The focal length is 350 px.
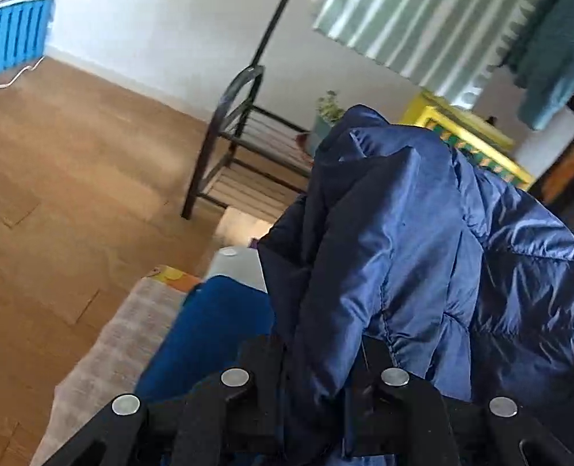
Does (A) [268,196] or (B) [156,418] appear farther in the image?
(A) [268,196]

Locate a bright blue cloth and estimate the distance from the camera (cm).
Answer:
(214,333), 20.5 cm

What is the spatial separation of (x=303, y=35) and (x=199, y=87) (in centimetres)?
44.4

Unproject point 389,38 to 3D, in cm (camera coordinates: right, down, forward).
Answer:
(20.8, -40.4, 63.4)

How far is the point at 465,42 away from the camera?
1.923ft

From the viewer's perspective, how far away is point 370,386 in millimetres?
75

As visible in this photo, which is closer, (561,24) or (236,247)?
(236,247)

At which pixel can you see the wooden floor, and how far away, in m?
[24, 201], 0.662 m

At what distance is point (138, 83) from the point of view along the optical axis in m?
1.169

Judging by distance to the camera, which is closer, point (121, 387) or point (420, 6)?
point (121, 387)

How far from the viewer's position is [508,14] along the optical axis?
1.699ft

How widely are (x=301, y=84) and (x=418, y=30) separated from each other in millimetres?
441

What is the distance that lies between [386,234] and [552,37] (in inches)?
26.57

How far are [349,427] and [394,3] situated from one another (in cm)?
76.1

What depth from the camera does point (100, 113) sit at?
100.2 centimetres

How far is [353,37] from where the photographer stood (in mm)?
656

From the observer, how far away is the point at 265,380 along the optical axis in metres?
0.080

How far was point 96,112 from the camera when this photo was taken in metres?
0.993

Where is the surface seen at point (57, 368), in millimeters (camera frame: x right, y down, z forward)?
(-394, 231, 481)
